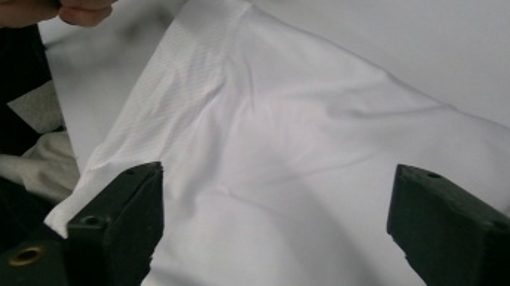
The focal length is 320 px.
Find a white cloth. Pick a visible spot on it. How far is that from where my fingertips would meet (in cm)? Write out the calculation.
Where the fingertips would meet: at (269, 175), depth ≈ 11.2 cm
White cloth: at (280, 126), depth ≈ 18.7 cm
Forward = object depth − fingertip depth = 18.7 − 11.2 = 7.5 cm
Right of the fingertips ≈ 1.2 cm
Down from the fingertips ≈ -2.4 cm
Total distance = √(forward² + right² + down²) = √(7.5² + 1.2² + (-2.4)²) = 8.0 cm
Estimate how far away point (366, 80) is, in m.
0.167
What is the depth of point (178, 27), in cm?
19.7
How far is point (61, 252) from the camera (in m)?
0.064
